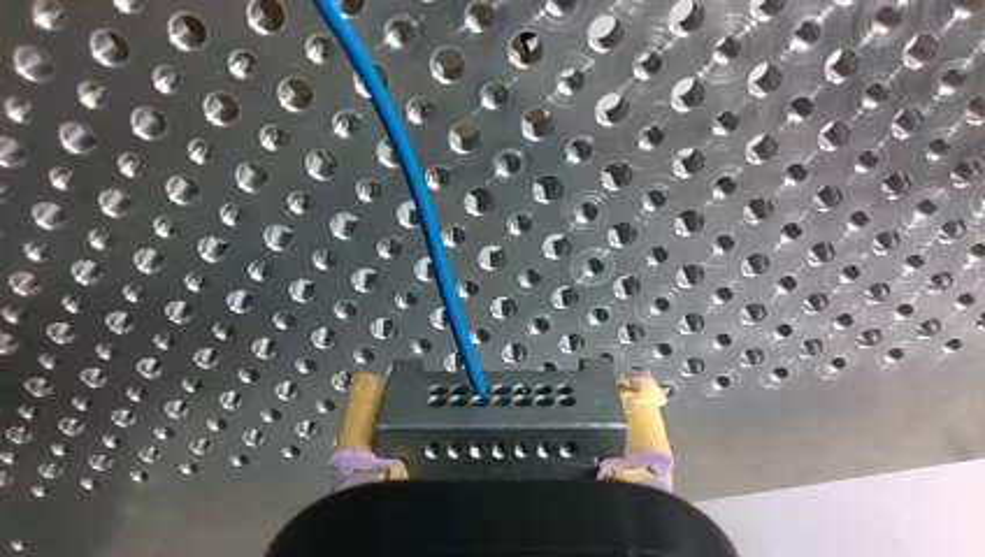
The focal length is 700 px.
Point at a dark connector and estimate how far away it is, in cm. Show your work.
Position in the image: (500, 430)
Opposite edges: (377, 420), (623, 420)
Apparent size = 623 - 377 = 246 px
Real size ≈ 3.9 cm
Distance = focal length × real size / apparent size = 700 × 3.9 / 246 = 11.1 cm
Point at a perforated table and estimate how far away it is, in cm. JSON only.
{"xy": [753, 233], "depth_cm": 21.1}
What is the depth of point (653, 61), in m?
0.180
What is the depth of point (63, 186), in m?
0.194
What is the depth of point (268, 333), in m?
0.227
